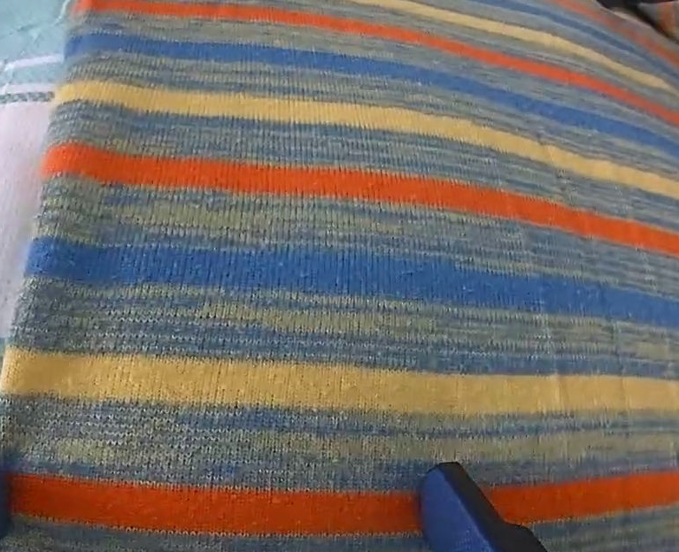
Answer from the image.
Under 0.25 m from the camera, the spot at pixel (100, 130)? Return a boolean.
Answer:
True
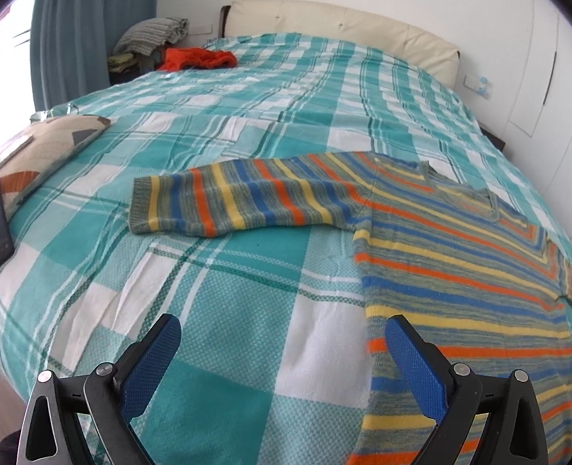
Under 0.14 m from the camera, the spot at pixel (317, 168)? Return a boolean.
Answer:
False
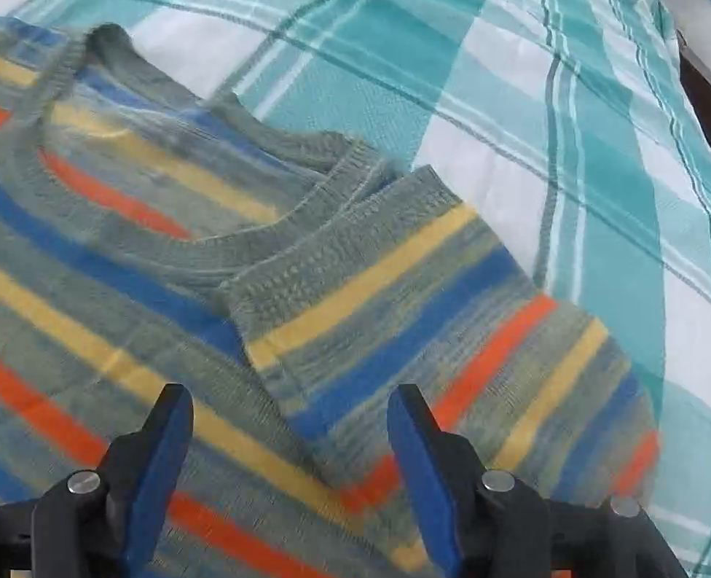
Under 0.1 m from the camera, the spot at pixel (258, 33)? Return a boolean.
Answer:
False
